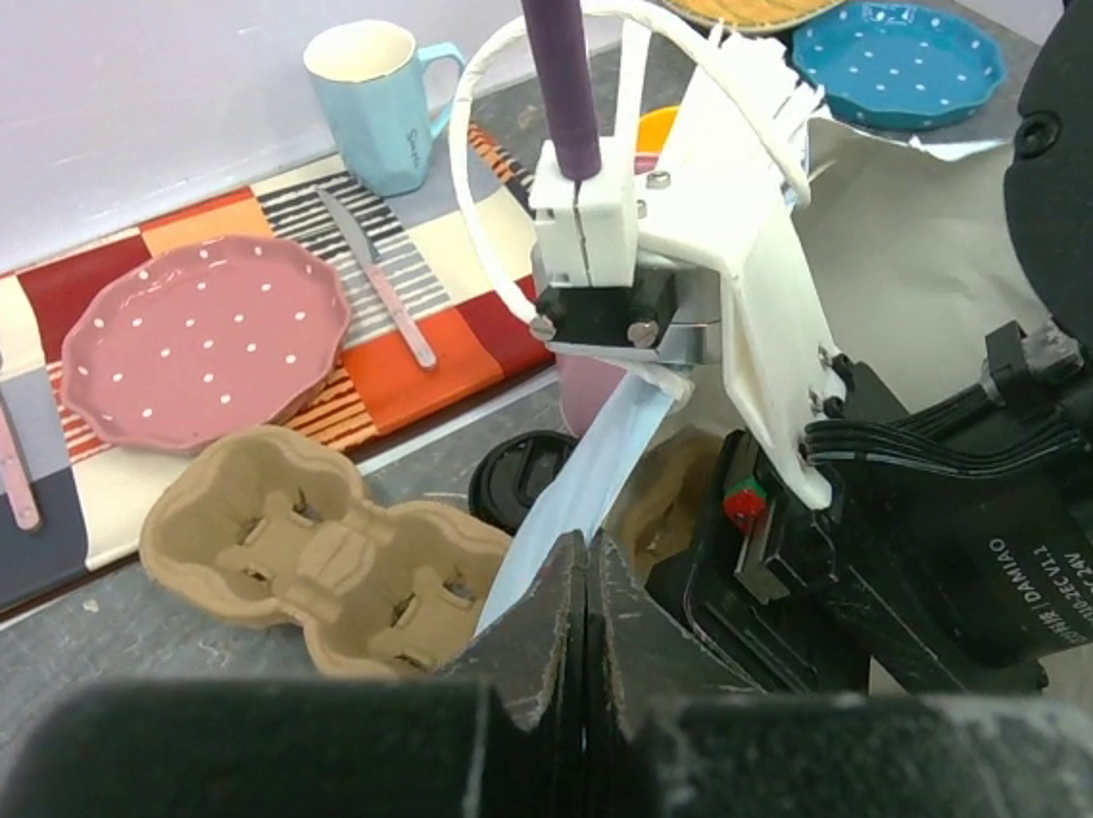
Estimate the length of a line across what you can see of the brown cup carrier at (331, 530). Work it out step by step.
Actual size ≈ 8.3 cm
Endpoints: (288, 621), (358, 474)
Apparent size = √((358 − 288)² + (621 − 474)²) = 163 px
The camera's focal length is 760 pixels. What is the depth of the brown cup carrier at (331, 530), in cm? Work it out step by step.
Depth = focal length × actual size ÷ apparent size = 760 × 8.3 ÷ 163 = 38.7 cm
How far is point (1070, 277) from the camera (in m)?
0.121
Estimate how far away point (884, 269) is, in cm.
25.2
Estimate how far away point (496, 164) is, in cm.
63.9
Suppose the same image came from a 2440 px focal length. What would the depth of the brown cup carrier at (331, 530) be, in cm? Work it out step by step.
Depth = focal length × actual size ÷ apparent size = 2440 × 8.3 ÷ 163 = 124.2 cm
